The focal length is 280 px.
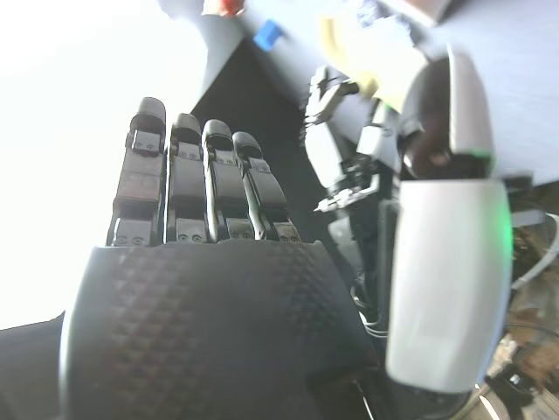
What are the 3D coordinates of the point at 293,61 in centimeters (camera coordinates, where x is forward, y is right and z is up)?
(56.2, 2.7, 33.5)

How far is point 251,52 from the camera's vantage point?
672 millimetres

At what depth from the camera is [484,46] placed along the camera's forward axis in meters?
0.233

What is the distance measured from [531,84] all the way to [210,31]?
21.66 inches

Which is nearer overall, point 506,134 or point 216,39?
point 506,134

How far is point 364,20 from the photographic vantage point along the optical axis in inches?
11.86

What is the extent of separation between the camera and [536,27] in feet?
0.613

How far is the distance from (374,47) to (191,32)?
0.369 m

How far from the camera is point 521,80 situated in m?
0.241

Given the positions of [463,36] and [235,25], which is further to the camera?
[235,25]

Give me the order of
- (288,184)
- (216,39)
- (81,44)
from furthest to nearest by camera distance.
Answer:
(288,184)
(216,39)
(81,44)

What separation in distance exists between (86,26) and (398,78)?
445mm

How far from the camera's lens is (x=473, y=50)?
245 millimetres

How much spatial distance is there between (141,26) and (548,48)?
0.532m

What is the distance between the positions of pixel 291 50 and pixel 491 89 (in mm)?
371

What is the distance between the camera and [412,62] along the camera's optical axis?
31.2 centimetres

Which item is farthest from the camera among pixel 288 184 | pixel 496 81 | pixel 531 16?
pixel 288 184

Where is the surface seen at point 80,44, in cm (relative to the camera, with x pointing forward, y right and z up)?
(38.4, -29.2, 26.4)

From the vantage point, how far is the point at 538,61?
8.30 inches

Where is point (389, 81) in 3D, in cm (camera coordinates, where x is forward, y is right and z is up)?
(37.3, 14.9, 19.6)

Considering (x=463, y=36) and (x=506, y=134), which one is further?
(x=506, y=134)

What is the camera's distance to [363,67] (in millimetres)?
386

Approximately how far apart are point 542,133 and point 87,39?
605mm
